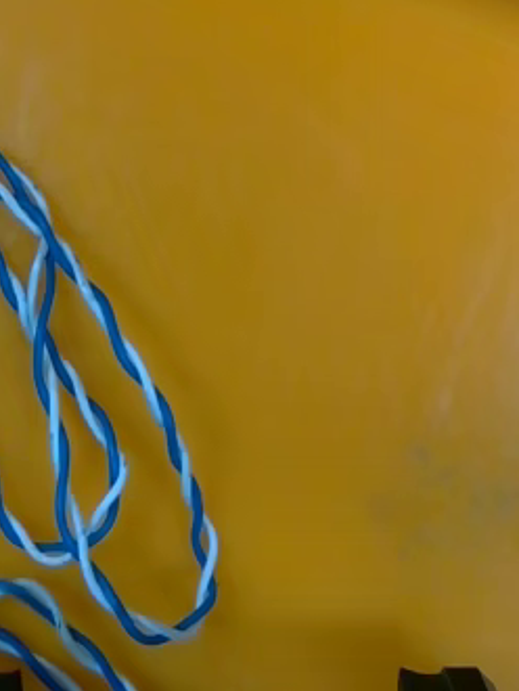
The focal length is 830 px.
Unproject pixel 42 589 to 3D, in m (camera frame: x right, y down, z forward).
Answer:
(-0.028, 0.031, 0.107)

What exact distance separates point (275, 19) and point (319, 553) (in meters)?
0.069

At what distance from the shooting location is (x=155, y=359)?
0.105 m

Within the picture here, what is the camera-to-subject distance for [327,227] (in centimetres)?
10.5

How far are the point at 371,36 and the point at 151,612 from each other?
7.9 centimetres

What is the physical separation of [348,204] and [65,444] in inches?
1.84

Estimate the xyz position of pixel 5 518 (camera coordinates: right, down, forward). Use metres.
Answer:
(-0.033, 0.022, 0.105)

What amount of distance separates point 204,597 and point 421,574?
2.8cm

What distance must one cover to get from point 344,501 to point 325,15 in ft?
0.204

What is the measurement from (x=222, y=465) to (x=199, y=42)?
2.12 inches

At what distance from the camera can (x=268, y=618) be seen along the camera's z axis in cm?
11.0

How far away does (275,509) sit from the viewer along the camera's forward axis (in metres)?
0.108

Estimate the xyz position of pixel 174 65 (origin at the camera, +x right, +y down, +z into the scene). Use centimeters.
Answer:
(-1.1, -3.5, 10.2)

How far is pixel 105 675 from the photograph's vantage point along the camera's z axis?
10.8 centimetres

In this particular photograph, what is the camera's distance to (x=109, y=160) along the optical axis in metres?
0.102

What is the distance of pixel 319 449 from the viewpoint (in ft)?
0.354

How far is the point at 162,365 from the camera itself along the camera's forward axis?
0.105 meters

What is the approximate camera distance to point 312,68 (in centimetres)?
10.3
